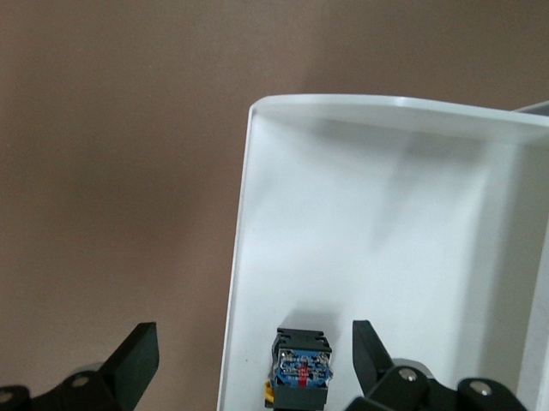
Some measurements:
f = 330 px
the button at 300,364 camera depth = 207 mm
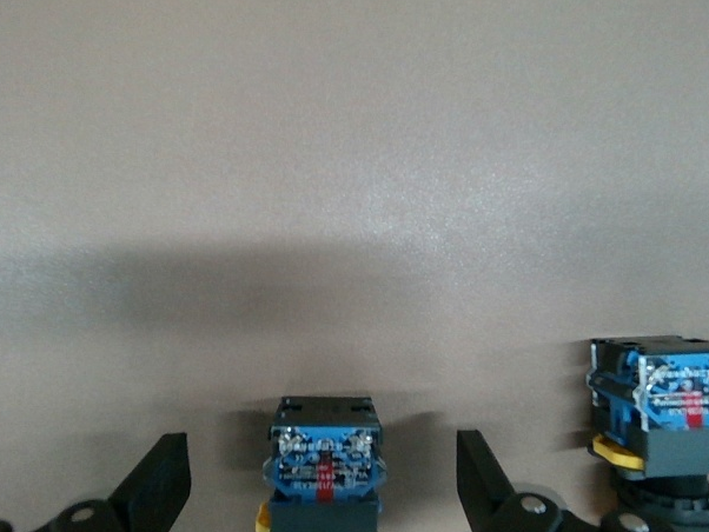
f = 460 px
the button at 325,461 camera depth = 136 mm
